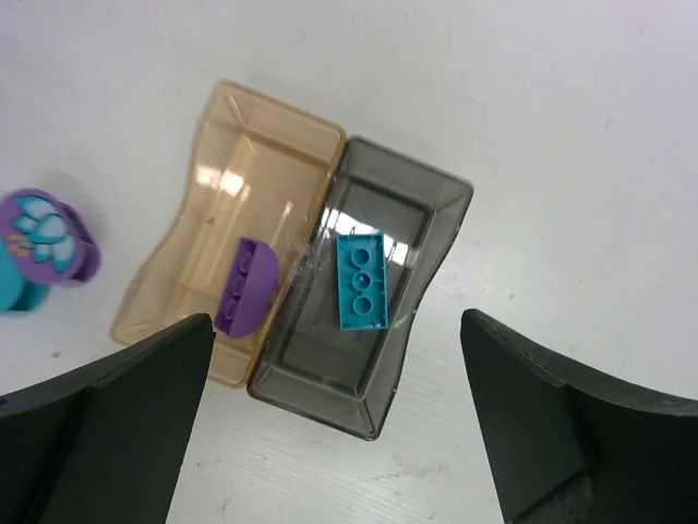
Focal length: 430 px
If the image were flipped horizontally, which would be further left, the longer teal brick seen at 361,281 or the purple brick seen at 245,286? Format: JSON

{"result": "the longer teal brick"}

Would sliding the purple brick seen at 245,286 rightward in the image start closing the horizontal gap to the longer teal brick seen at 361,281? Format: JSON

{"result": "yes"}

